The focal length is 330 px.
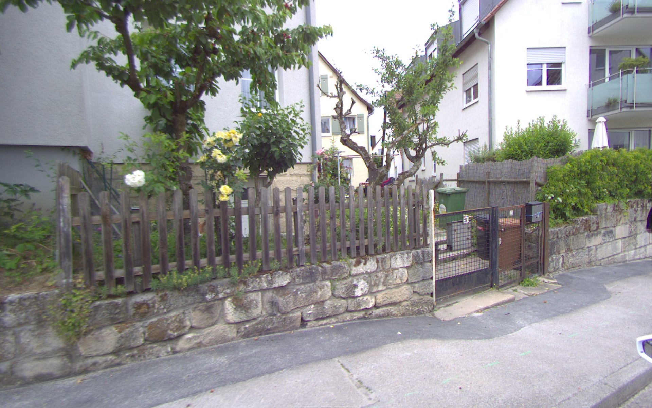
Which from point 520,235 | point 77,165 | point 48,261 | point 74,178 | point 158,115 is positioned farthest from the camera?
point 520,235

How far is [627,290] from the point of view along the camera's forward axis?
5404mm

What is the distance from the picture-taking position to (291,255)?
141 inches

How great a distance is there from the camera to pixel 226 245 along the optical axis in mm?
3473

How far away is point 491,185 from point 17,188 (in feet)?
29.2

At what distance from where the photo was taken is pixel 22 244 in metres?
3.53

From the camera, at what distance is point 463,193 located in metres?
10.0

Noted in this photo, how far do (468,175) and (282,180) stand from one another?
5.85m

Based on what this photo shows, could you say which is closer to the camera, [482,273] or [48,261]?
[48,261]

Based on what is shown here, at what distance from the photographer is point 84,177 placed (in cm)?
504

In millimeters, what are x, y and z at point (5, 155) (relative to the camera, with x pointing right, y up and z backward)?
(-3744, 564, -3877)

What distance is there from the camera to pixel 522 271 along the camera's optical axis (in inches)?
243

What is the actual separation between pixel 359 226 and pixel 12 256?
344 cm

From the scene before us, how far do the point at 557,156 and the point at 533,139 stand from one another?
73 cm

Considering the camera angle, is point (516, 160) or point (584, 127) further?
point (584, 127)

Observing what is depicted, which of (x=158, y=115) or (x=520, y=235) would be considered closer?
(x=158, y=115)

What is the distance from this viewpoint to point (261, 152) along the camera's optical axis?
4852mm

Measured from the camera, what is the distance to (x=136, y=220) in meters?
2.78

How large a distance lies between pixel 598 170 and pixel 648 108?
5512 mm

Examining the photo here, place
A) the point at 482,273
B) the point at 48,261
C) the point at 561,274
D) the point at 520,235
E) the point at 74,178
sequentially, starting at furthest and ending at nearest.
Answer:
the point at 561,274
the point at 520,235
the point at 482,273
the point at 74,178
the point at 48,261

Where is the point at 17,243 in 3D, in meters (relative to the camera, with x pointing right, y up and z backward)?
(-3.21, -0.37, -3.45)

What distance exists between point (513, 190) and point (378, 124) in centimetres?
429

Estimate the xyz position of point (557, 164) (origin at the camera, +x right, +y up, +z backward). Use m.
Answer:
(4.90, 0.86, -7.15)
